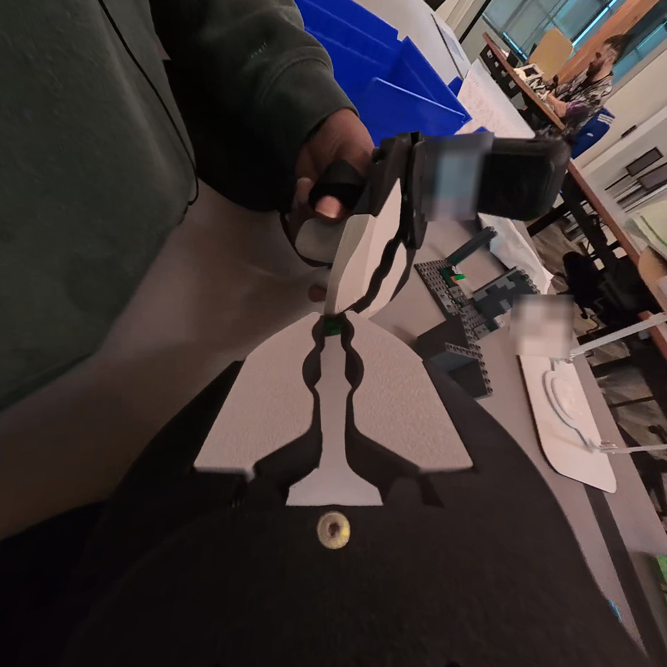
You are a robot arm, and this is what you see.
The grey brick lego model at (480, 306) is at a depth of 40.6 cm.
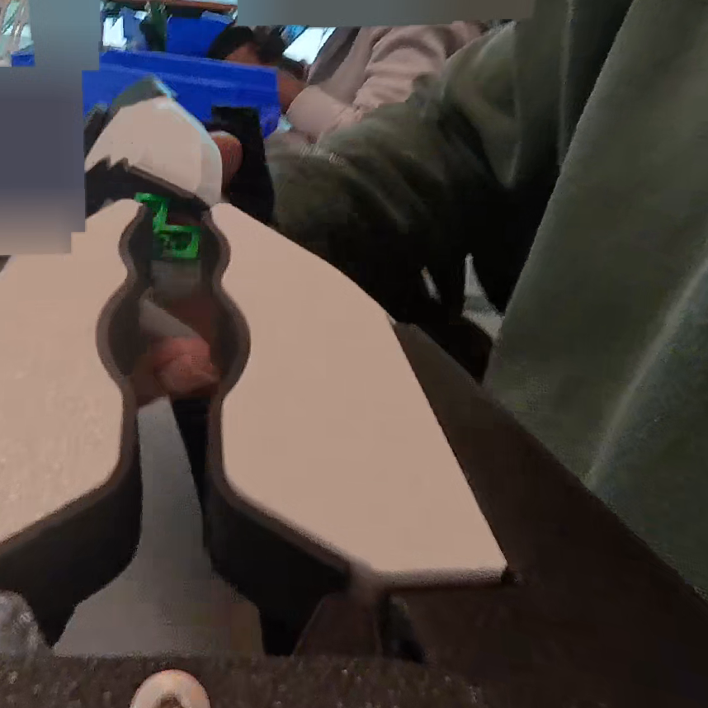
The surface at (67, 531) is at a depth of 6.5 cm.
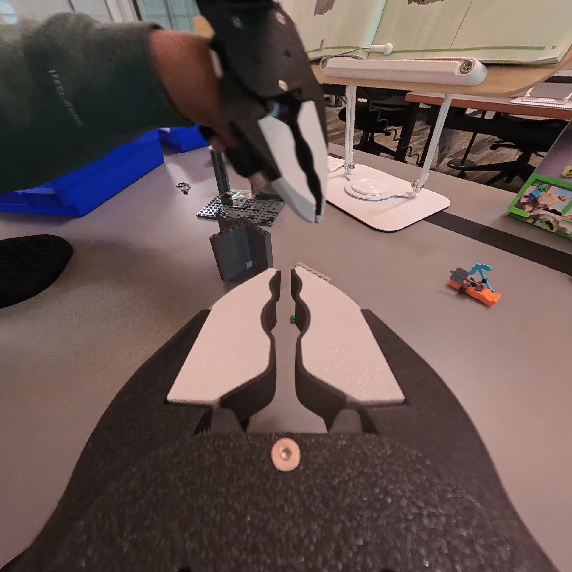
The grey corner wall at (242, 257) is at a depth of 27.5 cm.
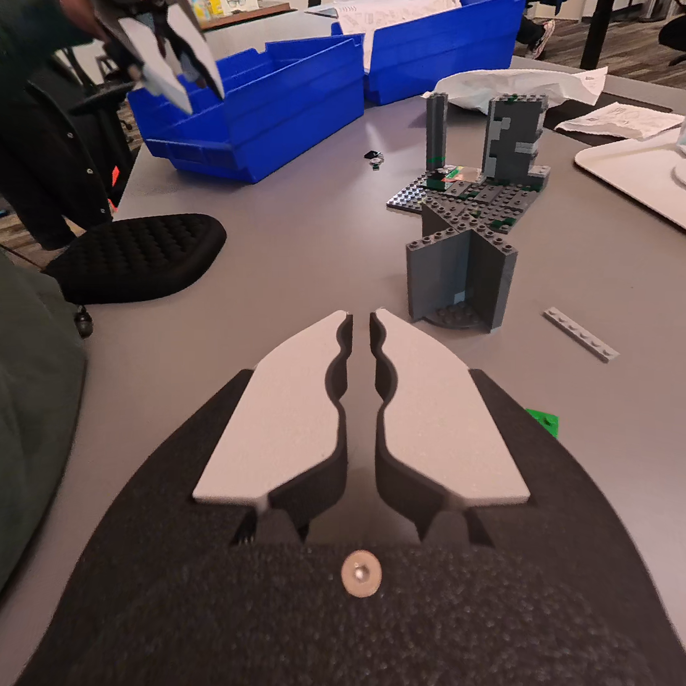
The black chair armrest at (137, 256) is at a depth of 33.3 cm.
